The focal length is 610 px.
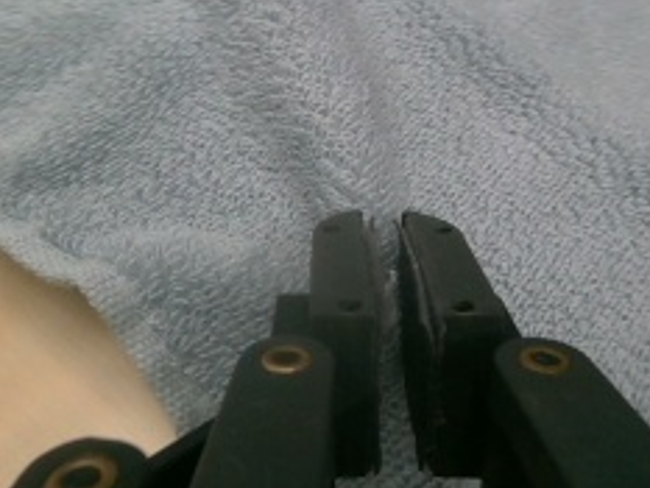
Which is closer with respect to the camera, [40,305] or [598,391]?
[598,391]

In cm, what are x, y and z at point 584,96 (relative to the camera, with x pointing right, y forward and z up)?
(7.2, 16.6, 4.1)

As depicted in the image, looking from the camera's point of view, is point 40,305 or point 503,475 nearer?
point 503,475

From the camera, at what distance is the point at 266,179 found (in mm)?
139

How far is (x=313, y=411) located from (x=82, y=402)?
0.060m

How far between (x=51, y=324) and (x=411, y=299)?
0.230ft

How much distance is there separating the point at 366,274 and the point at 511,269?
5.4cm

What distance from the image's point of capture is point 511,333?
0.081m

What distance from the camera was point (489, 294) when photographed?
0.084 meters

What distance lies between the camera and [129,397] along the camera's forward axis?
0.356 feet

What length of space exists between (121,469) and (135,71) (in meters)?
0.123

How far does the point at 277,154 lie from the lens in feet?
0.468

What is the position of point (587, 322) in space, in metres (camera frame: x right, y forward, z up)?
(0.054, 0.125, -0.016)

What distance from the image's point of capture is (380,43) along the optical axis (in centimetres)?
17.0

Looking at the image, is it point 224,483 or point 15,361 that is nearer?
point 224,483

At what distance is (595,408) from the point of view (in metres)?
0.064

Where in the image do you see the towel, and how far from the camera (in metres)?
(573, 73), 0.172 metres

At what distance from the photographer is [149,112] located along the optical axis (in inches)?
5.96
